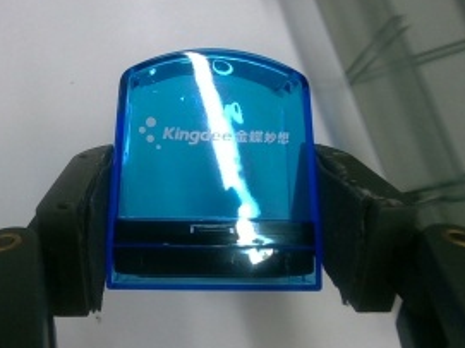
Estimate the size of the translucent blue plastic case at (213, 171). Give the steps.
Real size ≈ 5.2 cm
Edges: (213, 50), (213, 288)
Size in the image = 288 − 50 = 238 px
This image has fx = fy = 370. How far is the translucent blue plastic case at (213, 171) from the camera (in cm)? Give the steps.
Depth = focal length × real size ÷ size in the image = 370 × 5.2 ÷ 238 = 8.1 cm
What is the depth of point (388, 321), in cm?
13.0
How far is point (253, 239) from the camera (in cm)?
7.8
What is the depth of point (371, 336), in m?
0.13
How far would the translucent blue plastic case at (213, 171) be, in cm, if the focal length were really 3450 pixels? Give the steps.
Depth = focal length × real size ÷ size in the image = 3450 × 5.2 ÷ 238 = 75.4 cm
